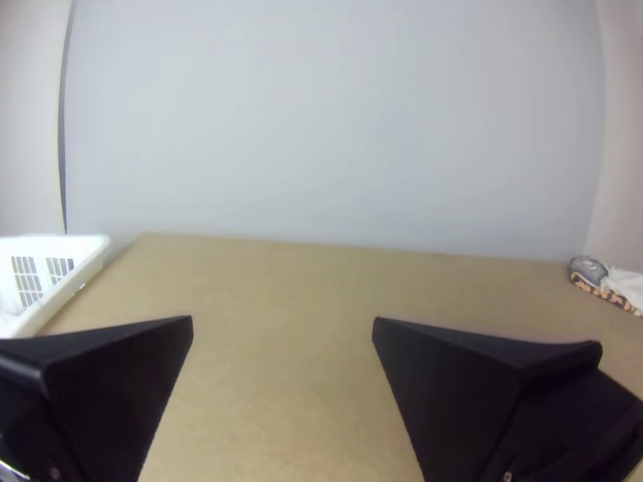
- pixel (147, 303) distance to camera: 31 cm.
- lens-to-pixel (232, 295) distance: 36 cm.
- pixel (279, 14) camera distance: 59 cm.
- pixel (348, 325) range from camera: 34 cm.
